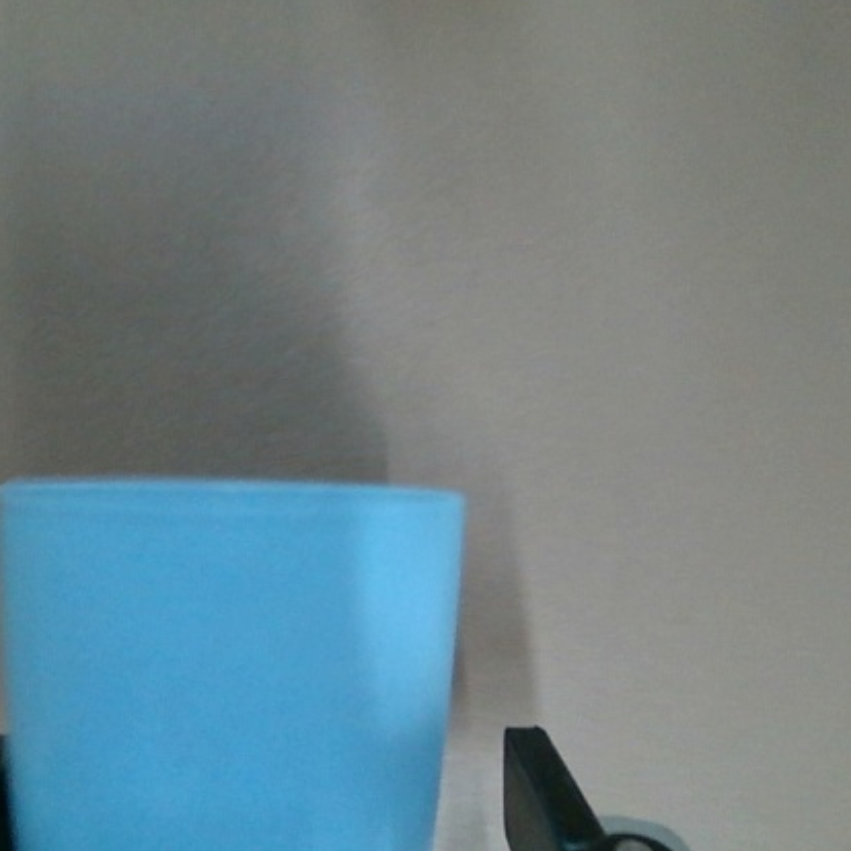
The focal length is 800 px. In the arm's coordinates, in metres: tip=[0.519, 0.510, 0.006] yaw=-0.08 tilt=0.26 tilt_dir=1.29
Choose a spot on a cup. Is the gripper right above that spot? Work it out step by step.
Cup: at (225, 712)
Spot straight below the gripper: (273, 775)
Gap right in the image: about -0.007 m
Gap up in the image: about 0.020 m
Image right, in the arm's axes = (cos(yaw), sin(yaw)) = (cos(-0.08), sin(-0.08)) = (0.997, -0.080)
Image up, in the arm's axes = (-sin(yaw), cos(yaw)) = (0.080, 0.997)
Move = gap right * image right + gap up * image up = -0.007 * (0.997, -0.080) + 0.020 * (0.080, 0.997) = (-0.005, 0.021) m
Goal = tip + move = (0.519, 0.510) + (-0.005, 0.021) = (0.514, 0.531) m
Length of the move = sqrt((-0.005)^2 + 0.021^2) = 0.022 m
Lined up (within 0.02 m)? 0.022 >= 0.02, so no
